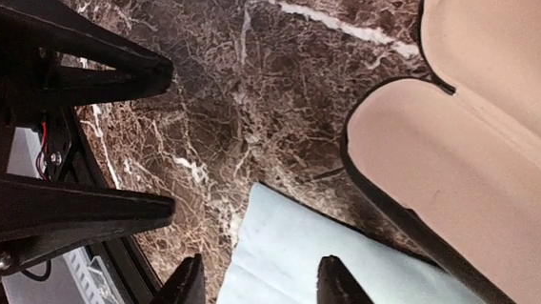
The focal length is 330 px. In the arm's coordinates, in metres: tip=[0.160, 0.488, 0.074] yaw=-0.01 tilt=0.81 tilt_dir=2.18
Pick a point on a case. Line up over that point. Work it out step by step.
Case: pixel (462, 155)
Going straight down, the gripper lands at: (329, 235)
Error right in the picture ~ 0.063 m
Error up in the picture ~ 0.035 m
Picture right, in the arm's axes = (cos(yaw), sin(yaw)) = (cos(-0.01), sin(-0.01)) = (1.000, -0.010)
Picture up, in the arm's axes = (-sin(yaw), cos(yaw)) = (0.010, 1.000)
Move = error right * picture right + error up * picture up = 0.063 * (1.000, -0.010) + 0.035 * (0.010, 1.000) = (0.063, 0.034) m
New position = tip + move = (0.160, 0.488) + (0.063, 0.034) = (0.223, 0.522) m
Length of the move = sqrt(0.063**2 + 0.034**2) = 0.072 m
Lined up before moving (within 0.02 m)? 0.072 >= 0.02, so no
